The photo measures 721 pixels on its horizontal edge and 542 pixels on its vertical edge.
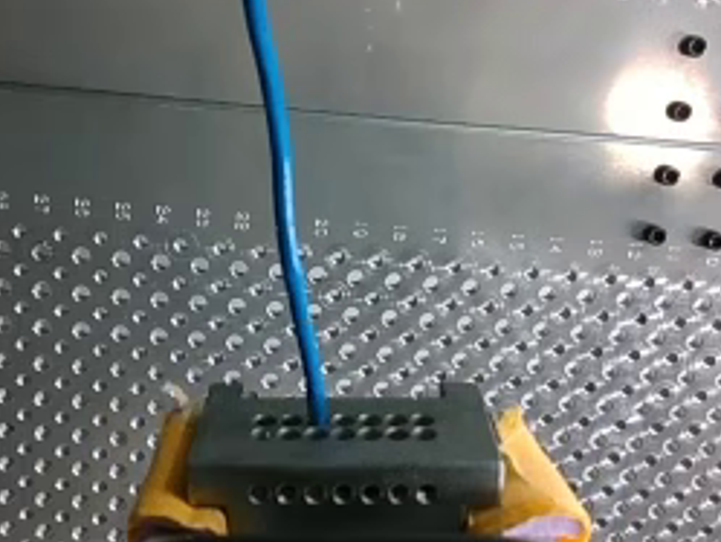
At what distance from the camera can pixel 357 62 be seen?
42.2cm

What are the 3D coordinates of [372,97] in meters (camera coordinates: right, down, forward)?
(0.005, -0.083, 0.426)

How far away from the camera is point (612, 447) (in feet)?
1.57

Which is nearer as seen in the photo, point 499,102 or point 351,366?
point 499,102

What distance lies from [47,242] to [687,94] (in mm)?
323

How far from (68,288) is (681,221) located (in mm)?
313

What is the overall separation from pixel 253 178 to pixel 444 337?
0.13m

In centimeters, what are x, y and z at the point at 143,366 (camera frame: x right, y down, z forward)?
(-11.5, 5.1, 45.6)

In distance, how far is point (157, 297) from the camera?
1.469 ft

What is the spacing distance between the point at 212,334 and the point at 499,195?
16.3 centimetres

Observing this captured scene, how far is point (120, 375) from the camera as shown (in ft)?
1.50

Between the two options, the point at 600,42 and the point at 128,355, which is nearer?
the point at 600,42

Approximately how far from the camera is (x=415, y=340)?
0.46 m

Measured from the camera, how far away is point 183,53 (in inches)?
16.43

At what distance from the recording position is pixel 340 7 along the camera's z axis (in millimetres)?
415

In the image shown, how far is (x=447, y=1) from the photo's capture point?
417mm

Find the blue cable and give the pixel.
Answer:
[282,166]
